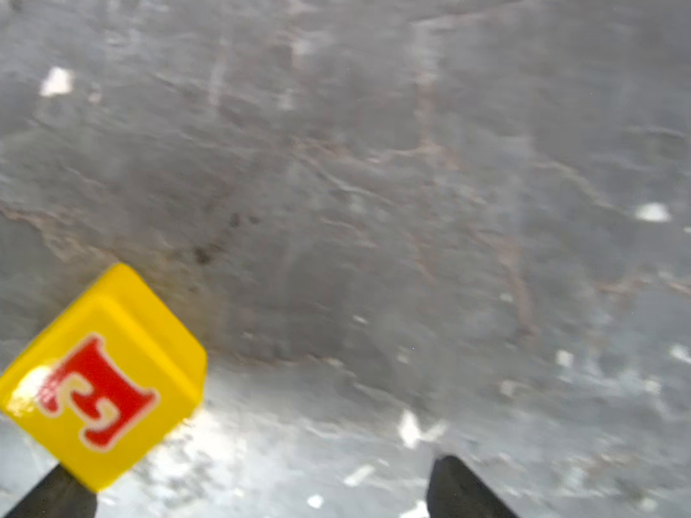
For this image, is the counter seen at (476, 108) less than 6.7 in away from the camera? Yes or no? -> yes
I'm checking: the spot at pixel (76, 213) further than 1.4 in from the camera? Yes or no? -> yes
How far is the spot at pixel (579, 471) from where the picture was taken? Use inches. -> 5.3 in
